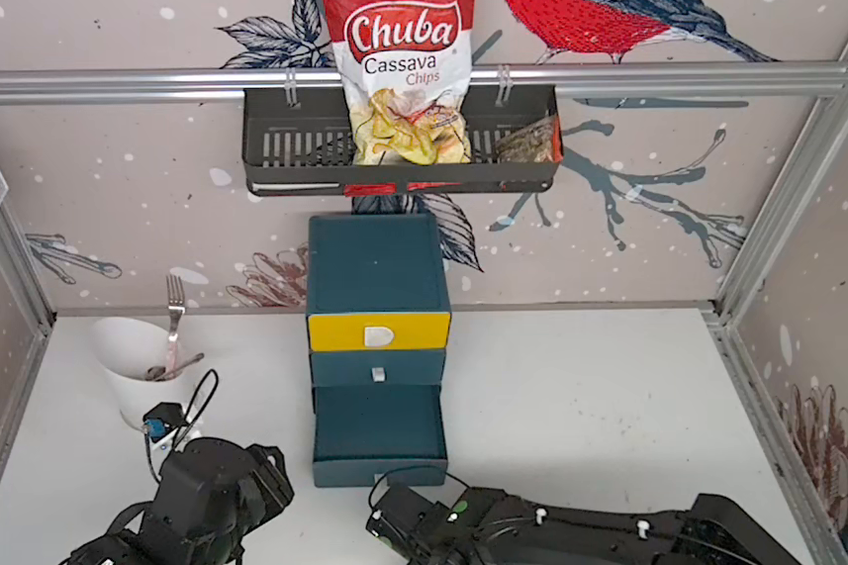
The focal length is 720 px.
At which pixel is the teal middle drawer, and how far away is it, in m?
(385, 366), 1.002 m
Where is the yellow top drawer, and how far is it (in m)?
(383, 330), 0.944 m
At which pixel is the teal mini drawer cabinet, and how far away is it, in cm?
(378, 314), 92.1 cm
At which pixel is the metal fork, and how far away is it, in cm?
(176, 289), 104.3 cm
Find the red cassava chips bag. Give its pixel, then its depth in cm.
(403, 33), 81.9 cm
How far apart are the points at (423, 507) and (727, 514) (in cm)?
29.9
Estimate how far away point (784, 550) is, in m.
0.514
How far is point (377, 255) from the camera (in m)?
0.991
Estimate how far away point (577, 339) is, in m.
1.204
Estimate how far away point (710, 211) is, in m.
1.164
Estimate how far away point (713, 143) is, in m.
1.073
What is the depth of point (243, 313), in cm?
126.2
